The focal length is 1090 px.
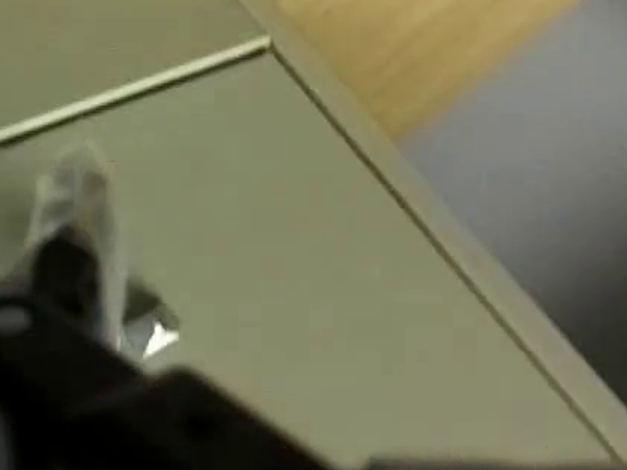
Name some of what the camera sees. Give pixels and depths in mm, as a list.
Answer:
- handle (151,323): 366 mm

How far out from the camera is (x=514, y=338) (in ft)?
1.282

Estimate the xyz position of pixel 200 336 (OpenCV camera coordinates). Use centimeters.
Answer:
(-3.8, 3.4, 36.9)

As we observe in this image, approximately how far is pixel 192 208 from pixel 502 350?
0.118m

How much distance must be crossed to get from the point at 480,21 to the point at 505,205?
32.0 cm

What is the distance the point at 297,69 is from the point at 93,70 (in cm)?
8.4

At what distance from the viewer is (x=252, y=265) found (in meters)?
0.390

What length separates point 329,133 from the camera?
0.431 metres

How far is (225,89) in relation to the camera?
1.424 feet

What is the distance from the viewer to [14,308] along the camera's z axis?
114 mm

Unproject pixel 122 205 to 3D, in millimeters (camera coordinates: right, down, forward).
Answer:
(-70, -10, 393)

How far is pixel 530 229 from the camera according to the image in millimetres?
1035

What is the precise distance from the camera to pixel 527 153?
1040 millimetres

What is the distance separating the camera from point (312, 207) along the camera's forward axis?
40.9 cm

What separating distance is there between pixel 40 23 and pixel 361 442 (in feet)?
0.692

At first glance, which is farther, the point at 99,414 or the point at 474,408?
the point at 474,408
